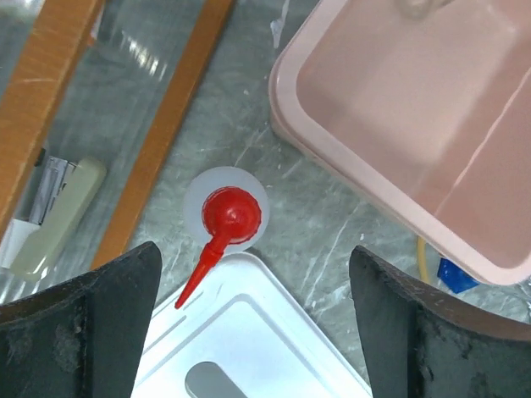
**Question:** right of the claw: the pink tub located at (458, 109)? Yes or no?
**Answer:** Yes

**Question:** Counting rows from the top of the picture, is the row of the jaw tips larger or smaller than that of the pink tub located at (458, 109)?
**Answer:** Larger

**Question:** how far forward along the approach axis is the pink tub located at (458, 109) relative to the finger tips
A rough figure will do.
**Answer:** 24 centimeters

